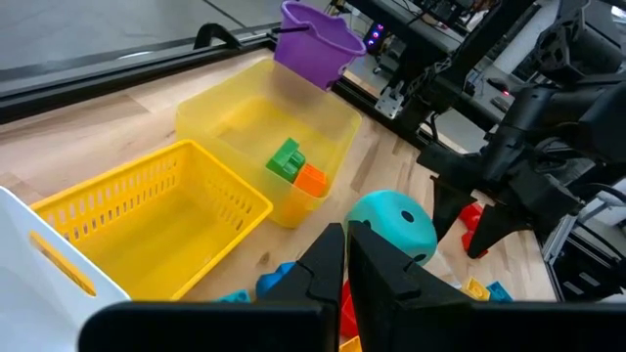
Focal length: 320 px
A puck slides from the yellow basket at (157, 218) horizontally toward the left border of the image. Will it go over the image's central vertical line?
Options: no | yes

no

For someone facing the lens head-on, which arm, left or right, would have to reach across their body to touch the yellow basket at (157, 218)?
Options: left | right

left

